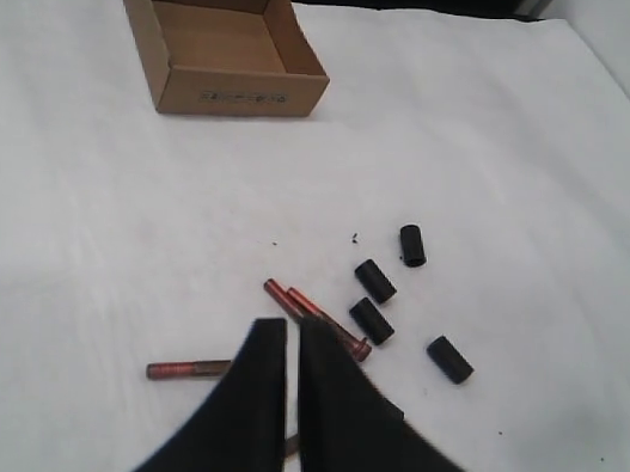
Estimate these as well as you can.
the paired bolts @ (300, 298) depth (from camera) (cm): 42.8
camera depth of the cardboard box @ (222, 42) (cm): 54.8
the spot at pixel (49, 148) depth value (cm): 41.4
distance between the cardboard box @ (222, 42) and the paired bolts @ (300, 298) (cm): 26.9
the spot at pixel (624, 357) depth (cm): 55.0
